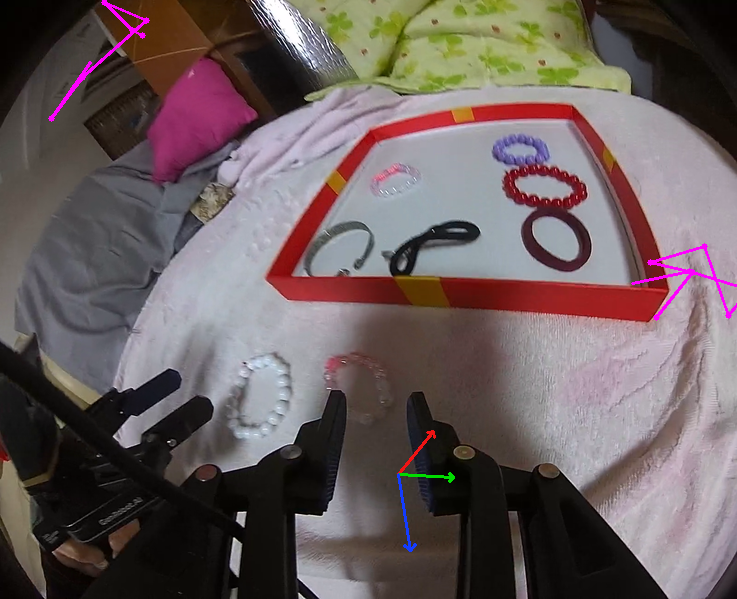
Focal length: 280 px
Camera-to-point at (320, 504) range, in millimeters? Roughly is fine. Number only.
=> 67
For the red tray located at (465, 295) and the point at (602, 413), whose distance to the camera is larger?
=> red tray located at (465, 295)
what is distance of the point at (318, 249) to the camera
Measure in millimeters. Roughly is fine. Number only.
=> 243
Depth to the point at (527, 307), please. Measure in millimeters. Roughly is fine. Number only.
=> 134
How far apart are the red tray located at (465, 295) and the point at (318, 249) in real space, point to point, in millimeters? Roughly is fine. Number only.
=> 149
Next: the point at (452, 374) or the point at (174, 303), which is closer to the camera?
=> point at (452, 374)
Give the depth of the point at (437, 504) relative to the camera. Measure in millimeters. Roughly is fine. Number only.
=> 67
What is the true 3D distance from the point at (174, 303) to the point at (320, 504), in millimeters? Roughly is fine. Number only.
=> 445
